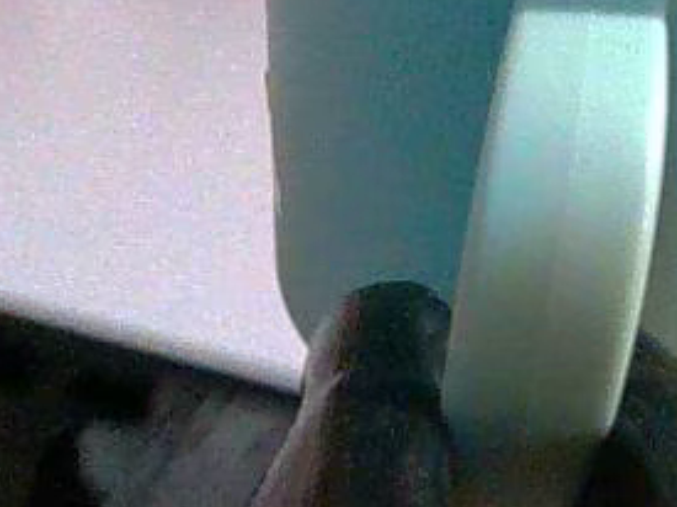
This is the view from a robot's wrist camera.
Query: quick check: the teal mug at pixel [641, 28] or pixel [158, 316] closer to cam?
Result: The teal mug at pixel [641, 28], by the look of it.
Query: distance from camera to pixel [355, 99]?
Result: It's roughly 10 centimetres from the lens.
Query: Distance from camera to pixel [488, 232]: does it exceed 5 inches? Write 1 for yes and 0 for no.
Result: 0
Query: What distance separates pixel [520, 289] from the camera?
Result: About 7 centimetres.
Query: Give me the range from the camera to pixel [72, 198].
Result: About 35 centimetres from the camera.
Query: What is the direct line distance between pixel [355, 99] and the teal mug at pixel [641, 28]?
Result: Roughly 4 centimetres.
